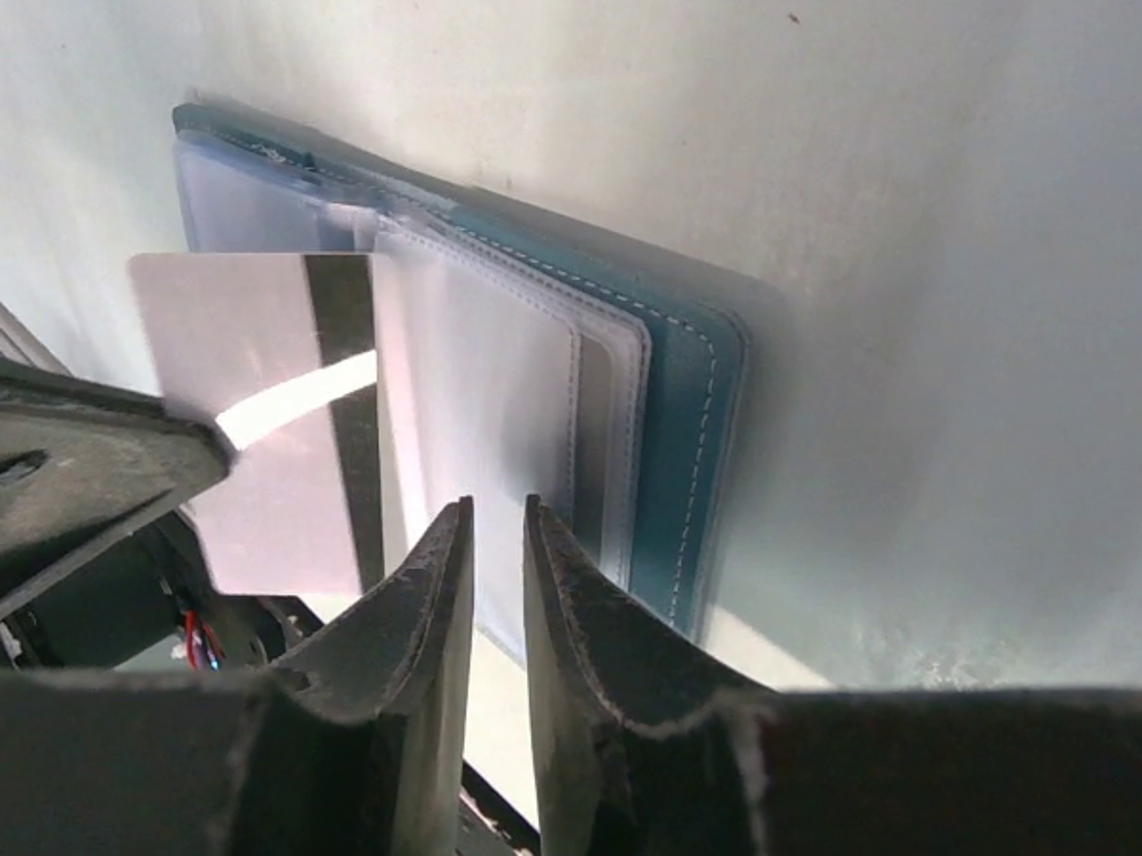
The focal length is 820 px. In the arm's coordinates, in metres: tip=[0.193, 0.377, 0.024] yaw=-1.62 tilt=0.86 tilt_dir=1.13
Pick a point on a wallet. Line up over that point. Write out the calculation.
Wallet: at (558, 371)
Where the gripper would land: (550, 489)
Gap right in the image ≈ 0.006 m
Gap up in the image ≈ 0.031 m
Image right, in the arm's axes = (cos(yaw), sin(yaw)) = (cos(-1.62), sin(-1.62)) = (-0.049, -0.999)
Image up, in the arm's axes = (-sin(yaw), cos(yaw)) = (0.999, -0.049)
Move = gap right · image right + gap up · image up = 0.006 · (-0.049, -0.999) + 0.031 · (0.999, -0.049) = (0.031, -0.008) m
Target = tip + move = (0.193, 0.377) + (0.031, -0.008) = (0.224, 0.369) m
Distance to move = √(0.031² + (-0.008)²) = 0.032 m
Lined up before moving (within 0.02 m)? 0.032 ≥ 0.02, so no
